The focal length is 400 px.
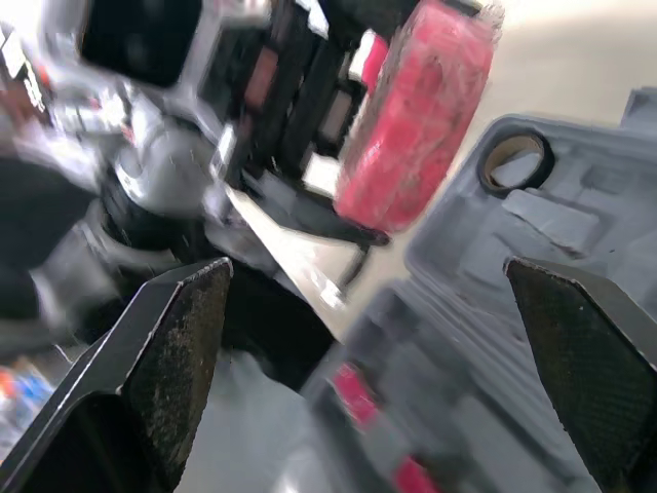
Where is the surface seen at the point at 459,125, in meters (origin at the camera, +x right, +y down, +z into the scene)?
(0.030, -0.028, 0.091)

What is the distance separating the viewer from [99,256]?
0.30 m

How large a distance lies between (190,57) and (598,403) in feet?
0.52

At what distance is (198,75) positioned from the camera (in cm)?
14.8

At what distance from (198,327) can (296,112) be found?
116 millimetres

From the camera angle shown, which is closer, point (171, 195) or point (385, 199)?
point (385, 199)

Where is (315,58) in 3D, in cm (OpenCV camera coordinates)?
(-0.5, -7.7, 16.3)

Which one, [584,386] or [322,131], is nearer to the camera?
[584,386]

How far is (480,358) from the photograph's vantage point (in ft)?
0.65

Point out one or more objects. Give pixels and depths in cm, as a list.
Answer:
- black tape roll (515, 160): 24.2 cm

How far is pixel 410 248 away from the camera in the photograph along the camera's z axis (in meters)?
0.27

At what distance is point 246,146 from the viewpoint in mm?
164

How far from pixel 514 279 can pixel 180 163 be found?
0.683 ft

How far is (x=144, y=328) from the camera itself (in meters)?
0.06

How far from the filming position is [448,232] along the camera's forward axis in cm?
26.1

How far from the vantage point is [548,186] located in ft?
0.72

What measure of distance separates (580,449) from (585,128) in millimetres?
192

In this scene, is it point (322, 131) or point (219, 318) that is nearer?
point (219, 318)
